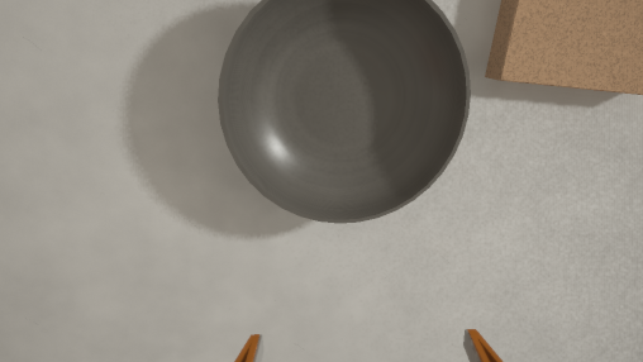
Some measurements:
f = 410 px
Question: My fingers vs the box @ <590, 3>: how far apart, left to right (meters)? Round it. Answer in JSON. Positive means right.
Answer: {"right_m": 0.17}

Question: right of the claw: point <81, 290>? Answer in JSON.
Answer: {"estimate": false}

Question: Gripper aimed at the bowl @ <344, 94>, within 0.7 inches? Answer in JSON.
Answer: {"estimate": false}

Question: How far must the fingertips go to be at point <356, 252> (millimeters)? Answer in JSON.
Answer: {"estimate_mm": 252}

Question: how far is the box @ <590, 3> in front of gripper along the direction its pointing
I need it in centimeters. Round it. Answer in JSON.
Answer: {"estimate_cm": 23}

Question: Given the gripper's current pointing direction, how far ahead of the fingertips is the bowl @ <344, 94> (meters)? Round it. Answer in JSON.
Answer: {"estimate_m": 0.22}

